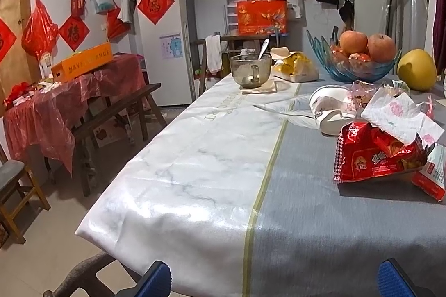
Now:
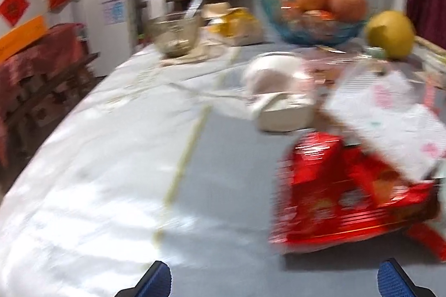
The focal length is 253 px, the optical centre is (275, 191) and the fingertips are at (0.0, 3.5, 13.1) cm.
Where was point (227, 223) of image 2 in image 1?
[307, 175]
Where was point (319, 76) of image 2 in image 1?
[358, 101]
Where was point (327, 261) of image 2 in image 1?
[365, 193]
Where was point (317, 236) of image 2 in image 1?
[358, 177]
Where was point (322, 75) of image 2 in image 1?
[360, 99]
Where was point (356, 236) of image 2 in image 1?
[381, 178]
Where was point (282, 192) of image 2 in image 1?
[336, 153]
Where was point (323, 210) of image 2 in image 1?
[361, 164]
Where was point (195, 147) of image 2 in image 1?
[281, 141]
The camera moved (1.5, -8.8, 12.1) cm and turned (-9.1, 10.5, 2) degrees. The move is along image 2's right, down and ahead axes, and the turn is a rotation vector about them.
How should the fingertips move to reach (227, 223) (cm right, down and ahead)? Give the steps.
Match in image 1: (307, 175)
Lens distortion: small
Without the rotation = (307, 175) rotated by (9.1, -10.5, -2) degrees = (259, 134)
Parallax in y = 134 - 223 = -89 px
Pixels from centre = 134 - 191 = -57 px
Depth = (focal length × move down - pixels from centre × move ahead) / parallax = (253 × (-8.8) - (-57) × 12.1) / (-89) = (-2226.4 - (-689.7)) / (-89) = -1536.7 / (-89) = 17.3 cm
Right of the camera = (x - centre x) × depth / focal length = (227 - 275) × 17.3 / 253 = -3.3 cm
Down from the camera = (y - centre y) × depth / focal length = (223 - 191) × 17.3 / 253 = 2.2 cm
Offset = (right, down, depth) - fingertips = (-3.3, 2.2, 17.3) - (0.0, 3.5, 13.1) = (-3.3, -1.3, 4.2) cm
Is that point where the fingertips would close? no
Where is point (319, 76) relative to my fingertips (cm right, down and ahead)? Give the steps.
Match in image 1: (358, 101)
Lens distortion: too large to triangulate
Depth ≈ 24.4 cm
Right of the camera ≈ 4.7 cm
Down from the camera ≈ -12.1 cm
Offset = (right, down, depth) - fingertips = (4.7, -12.1, 24.4) - (0.0, 3.5, 13.1) = (4.7, -15.6, 11.3) cm
Is that point where the fingertips would close? no
